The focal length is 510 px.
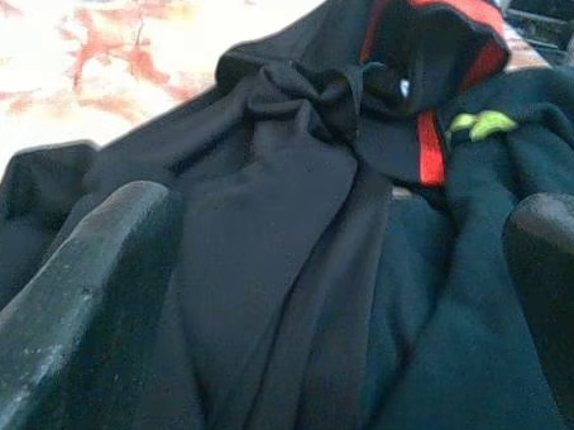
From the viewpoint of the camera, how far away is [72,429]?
60mm

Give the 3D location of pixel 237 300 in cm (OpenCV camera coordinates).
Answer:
(-1.4, 2.5, 15.3)

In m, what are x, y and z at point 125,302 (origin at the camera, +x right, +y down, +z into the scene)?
(-0.022, 0.012, 0.072)

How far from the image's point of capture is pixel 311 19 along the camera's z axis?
0.862 ft

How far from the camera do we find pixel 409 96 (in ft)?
0.871

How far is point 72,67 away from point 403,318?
0.276 m

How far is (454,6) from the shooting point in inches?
9.75

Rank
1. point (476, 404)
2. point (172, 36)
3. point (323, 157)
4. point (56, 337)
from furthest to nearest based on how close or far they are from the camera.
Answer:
point (172, 36) > point (323, 157) > point (476, 404) > point (56, 337)

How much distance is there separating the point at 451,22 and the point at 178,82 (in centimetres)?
17.3

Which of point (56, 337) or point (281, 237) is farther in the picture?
point (281, 237)

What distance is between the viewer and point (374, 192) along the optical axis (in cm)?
21.3

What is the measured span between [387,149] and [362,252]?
0.308ft

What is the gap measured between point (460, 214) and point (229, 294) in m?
0.105

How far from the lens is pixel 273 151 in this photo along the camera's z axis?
0.708 feet

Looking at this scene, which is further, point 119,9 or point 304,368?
point 119,9

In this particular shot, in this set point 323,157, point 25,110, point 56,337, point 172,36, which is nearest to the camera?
point 56,337

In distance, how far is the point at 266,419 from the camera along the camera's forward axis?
0.441 ft

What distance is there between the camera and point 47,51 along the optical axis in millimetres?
345

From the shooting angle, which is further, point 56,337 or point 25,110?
point 25,110

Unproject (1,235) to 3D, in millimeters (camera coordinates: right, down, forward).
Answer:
(-94, 7, 171)

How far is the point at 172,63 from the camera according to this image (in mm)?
354

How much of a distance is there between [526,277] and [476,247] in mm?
92

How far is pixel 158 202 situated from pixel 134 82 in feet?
0.842
